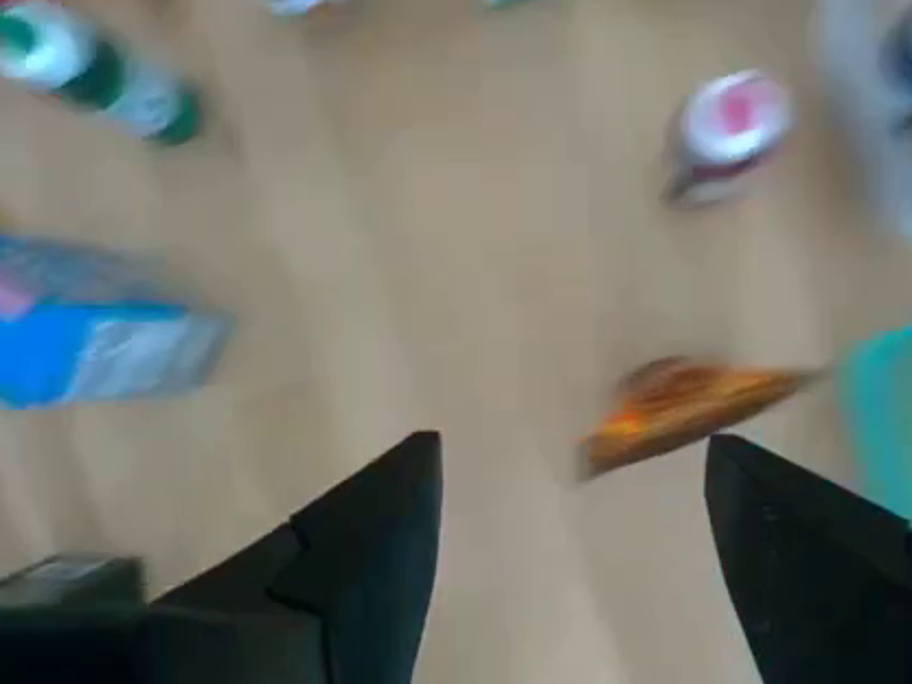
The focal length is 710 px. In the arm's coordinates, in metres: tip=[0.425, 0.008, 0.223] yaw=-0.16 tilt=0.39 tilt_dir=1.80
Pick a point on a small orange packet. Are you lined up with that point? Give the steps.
Small orange packet: pixel (680, 411)
Spot straight below the gripper: (611, 382)
Error right in the picture: about 0.025 m
Error up in the picture: about -0.004 m
Picture right, in the arm's axes = (cos(yaw), sin(yaw)) = (cos(-0.16), sin(-0.16)) = (0.987, -0.159)
Picture up, in the arm's axes = (-sin(yaw), cos(yaw)) = (0.159, 0.987)
Move = error right * picture right + error up * picture up = 0.025 * (0.987, -0.159) + (-0.004) * (0.159, 0.987) = (0.024, -0.008) m
Goal = tip + move = (0.425, 0.008) + (0.024, -0.008) = (0.449, 0.000) m
Length of the move = sqrt(0.024^2 + (-0.008)^2) = 0.025 m
Lined up (within 0.02 m)? 0.025 >= 0.02, so no
